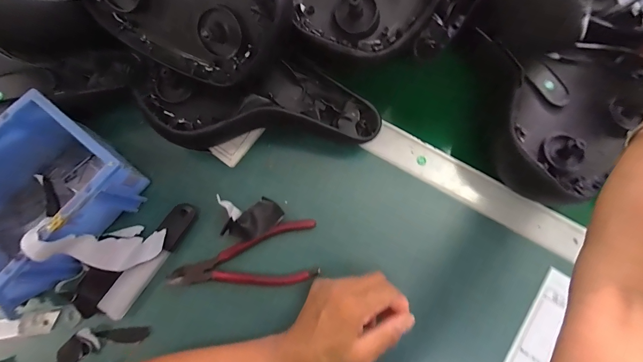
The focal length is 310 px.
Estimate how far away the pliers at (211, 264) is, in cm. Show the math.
Opposite edges: (172, 284), (318, 268)
Physical size parallel to the image plane ~ 14.9 cm
Size in pixels = sqrt((318 - 172)**2 + (284 - 268)**2) = 147 px
Distance from the camera = focal length * physical size / size in pixels = 310 * 14.9 / 147 = 31.4 cm
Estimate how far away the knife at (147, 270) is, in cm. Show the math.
Opposite edges: (192, 205), (106, 315)
Physical size parallel to the image plane ~ 14.4 cm
Size in pixels = sqrt((192 - 106)**2 + (315 - 205)**2) = 140 px
Distance from the camera = focal length * physical size / size in pixels = 310 * 14.4 / 140 = 31.9 cm
